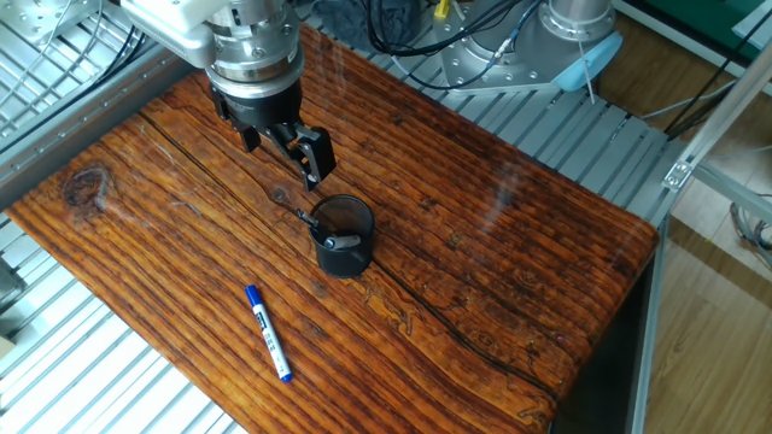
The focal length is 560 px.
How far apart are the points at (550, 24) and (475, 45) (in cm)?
19.0
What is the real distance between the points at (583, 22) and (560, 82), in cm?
11.2
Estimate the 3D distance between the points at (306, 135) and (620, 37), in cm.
57.7
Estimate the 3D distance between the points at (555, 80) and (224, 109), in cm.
54.8
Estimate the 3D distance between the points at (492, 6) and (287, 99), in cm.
53.6
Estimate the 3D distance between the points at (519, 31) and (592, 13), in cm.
13.9
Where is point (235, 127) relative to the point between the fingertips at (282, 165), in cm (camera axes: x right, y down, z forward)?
-4.7, -4.0, -2.9
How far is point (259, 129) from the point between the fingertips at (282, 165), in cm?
7.1
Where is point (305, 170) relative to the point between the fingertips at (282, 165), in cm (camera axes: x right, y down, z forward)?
3.6, 1.1, -6.3
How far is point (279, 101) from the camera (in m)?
0.509
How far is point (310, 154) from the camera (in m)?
0.545
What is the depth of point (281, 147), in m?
0.565
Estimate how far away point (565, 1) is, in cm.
78.8
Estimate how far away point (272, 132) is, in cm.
55.6
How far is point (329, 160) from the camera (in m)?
0.575
